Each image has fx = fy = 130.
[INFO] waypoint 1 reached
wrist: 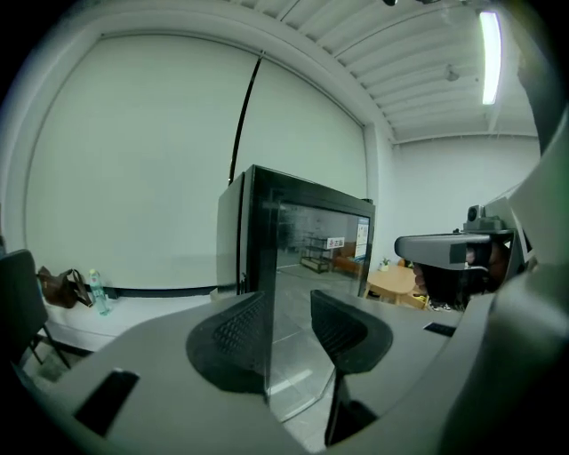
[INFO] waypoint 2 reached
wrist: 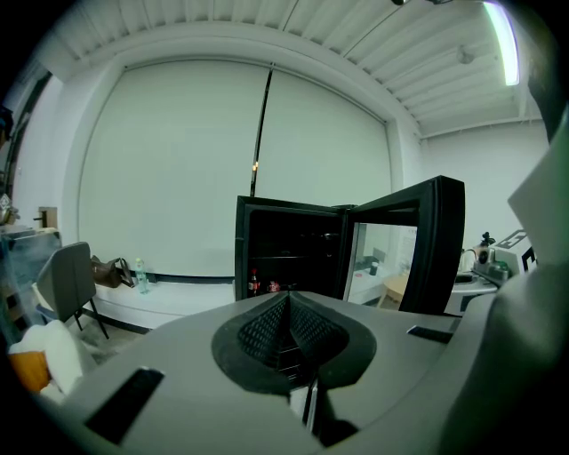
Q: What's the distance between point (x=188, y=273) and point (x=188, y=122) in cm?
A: 116.1 cm.
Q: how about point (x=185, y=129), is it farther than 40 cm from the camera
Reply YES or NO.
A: YES.
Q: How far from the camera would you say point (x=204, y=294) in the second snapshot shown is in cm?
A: 84.6 cm.
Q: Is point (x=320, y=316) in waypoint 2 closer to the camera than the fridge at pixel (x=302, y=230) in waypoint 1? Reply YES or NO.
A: YES.
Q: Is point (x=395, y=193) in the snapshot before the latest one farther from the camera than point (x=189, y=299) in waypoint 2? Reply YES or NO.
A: YES.
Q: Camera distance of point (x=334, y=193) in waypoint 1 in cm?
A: 24.0 cm.
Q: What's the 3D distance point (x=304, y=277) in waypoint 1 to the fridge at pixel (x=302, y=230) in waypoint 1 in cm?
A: 7.2 cm.
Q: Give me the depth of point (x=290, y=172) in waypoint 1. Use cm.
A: 103.2 cm.
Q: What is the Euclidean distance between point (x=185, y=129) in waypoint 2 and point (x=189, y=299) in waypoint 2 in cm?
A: 125.3 cm.
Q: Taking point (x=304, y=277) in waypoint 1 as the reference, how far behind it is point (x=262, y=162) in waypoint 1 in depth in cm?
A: 71.1 cm.
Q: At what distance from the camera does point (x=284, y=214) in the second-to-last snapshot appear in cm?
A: 18.4 cm.
